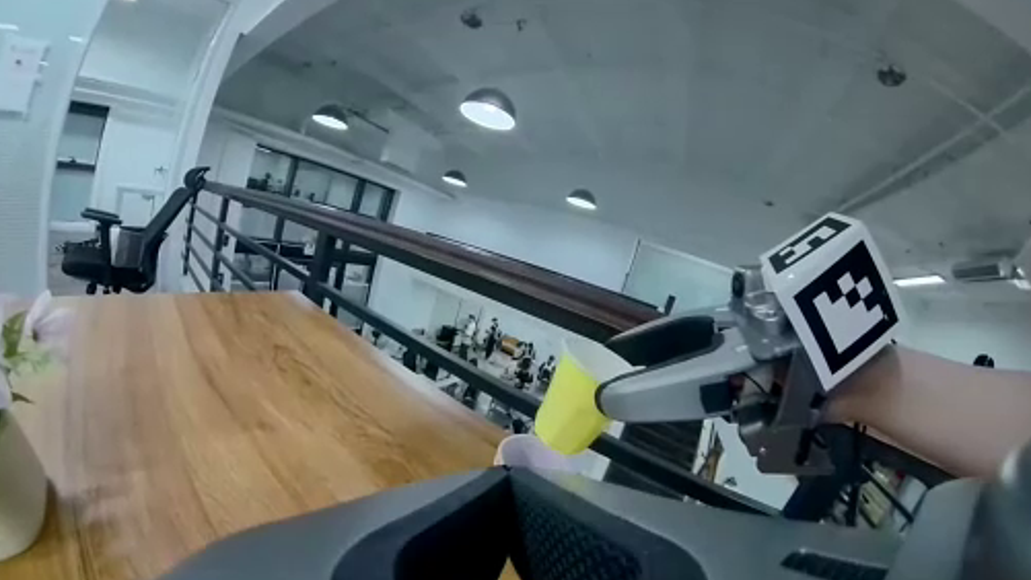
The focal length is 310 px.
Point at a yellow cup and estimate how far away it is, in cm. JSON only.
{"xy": [569, 424], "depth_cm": 21.7}
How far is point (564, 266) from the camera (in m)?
6.09
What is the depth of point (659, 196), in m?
4.98
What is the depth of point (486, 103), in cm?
229.8
